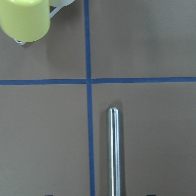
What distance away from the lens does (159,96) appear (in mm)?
389

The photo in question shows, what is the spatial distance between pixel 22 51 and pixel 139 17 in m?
0.240

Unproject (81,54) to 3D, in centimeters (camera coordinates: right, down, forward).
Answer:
(-3.2, -8.5, 37.3)

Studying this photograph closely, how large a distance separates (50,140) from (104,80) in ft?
0.521

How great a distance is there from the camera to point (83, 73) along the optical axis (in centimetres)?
37.4

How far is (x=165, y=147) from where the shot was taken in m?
0.390

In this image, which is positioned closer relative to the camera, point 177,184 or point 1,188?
point 1,188

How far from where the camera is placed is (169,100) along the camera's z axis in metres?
0.391

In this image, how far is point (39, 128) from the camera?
1.198 ft

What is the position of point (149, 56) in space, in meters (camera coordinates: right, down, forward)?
(0.103, -0.082, 0.387)

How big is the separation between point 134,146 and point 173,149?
0.079 m

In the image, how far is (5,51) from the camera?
358 millimetres

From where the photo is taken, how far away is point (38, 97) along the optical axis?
0.365 metres

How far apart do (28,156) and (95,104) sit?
165mm

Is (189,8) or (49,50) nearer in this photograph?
(49,50)

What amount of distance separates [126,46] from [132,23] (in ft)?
0.154

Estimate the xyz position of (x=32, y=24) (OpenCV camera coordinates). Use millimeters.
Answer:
(-90, -101, 256)

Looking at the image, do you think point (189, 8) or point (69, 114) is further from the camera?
point (189, 8)

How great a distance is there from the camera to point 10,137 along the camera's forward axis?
1.179 feet

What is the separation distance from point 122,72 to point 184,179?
0.820ft

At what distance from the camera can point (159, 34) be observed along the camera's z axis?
0.389 metres
